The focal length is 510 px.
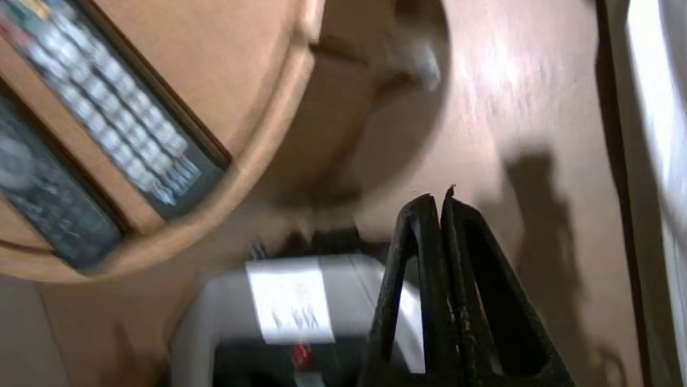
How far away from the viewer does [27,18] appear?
30.7 centimetres

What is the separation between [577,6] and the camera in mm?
735

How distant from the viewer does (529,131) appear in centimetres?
78.5

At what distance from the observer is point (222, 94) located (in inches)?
11.53

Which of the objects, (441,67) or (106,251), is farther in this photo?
(441,67)

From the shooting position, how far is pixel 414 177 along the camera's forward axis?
32.69 inches

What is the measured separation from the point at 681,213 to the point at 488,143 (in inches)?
14.77

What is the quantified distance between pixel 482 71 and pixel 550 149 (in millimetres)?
162

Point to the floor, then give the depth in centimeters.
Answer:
(507,95), 78.2 centimeters

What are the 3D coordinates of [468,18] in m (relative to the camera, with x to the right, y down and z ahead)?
(0.191, -0.263, 0.779)

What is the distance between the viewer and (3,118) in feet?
1.047

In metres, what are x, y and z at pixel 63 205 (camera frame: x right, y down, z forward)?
(-0.166, 0.008, 0.317)

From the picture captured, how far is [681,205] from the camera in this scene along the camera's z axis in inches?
17.63

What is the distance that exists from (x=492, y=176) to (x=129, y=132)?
2.057 feet

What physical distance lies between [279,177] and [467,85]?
55.3 cm

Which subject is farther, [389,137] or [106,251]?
[389,137]

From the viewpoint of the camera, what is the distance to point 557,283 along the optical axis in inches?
32.25
